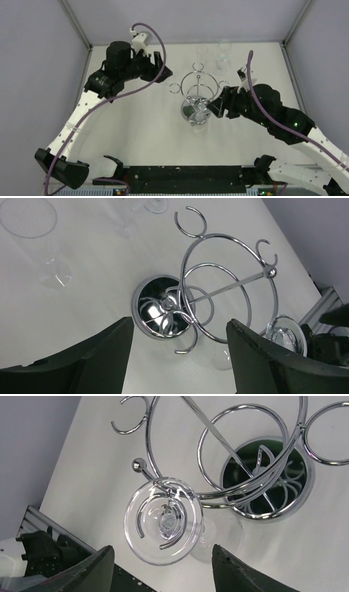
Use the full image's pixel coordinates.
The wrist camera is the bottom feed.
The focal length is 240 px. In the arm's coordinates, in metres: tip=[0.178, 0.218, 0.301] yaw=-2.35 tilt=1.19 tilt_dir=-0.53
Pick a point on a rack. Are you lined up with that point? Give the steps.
Rack: pixel (267, 473)
Going straight down, the gripper lands at: (187, 555)
Error right in the image ≈ 0.059 m
Error up in the image ≈ 0.058 m
Image right, in the arm's axes = (cos(yaw), sin(yaw)) = (cos(-2.35), sin(-2.35)) = (-0.703, -0.711)
Image up, in the arm's axes = (-sin(yaw), cos(yaw)) = (0.711, -0.703)
Move = error right × image right + error up × image up = 0.059 × (-0.703, -0.711) + 0.058 × (0.711, -0.703) = (0.000, -0.083) m
New position = tip + move = (0.178, 0.218) + (0.000, -0.083) = (0.178, 0.135) m
Length of the move = √(0.000² + (-0.083)²) = 0.083 m
Lined up (within 0.02 m)? 0.083 ≥ 0.02, so no
